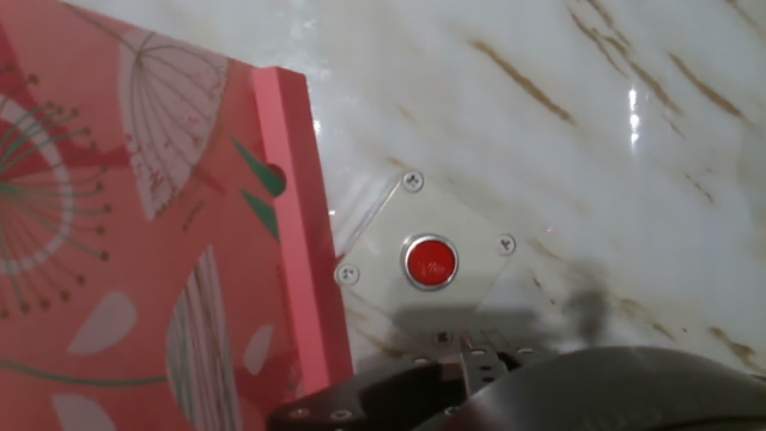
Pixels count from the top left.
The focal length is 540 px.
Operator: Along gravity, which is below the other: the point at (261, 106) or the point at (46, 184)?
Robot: The point at (261, 106).
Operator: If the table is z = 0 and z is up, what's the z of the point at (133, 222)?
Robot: 12.9 cm.
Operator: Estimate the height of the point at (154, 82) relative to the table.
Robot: 10.4 cm.
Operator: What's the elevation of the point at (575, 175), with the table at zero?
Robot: 0.0 cm.
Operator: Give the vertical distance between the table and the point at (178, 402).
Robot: 12.4 cm.
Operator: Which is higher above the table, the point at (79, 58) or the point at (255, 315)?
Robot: The point at (79, 58).
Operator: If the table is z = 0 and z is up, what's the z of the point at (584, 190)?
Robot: 0.0 cm.
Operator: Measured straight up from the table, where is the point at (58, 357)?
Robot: 16.9 cm.
